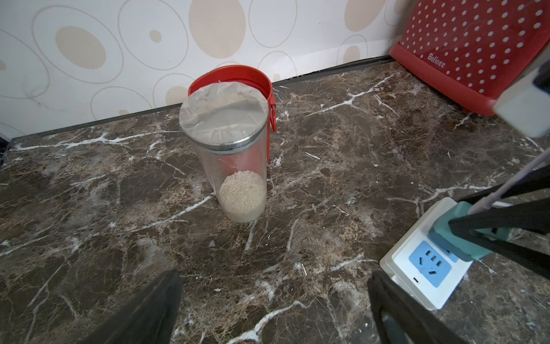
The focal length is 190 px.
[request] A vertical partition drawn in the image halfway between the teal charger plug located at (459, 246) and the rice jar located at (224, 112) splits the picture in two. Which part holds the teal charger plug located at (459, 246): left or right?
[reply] right
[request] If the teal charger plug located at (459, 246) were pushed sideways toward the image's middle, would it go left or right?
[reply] left
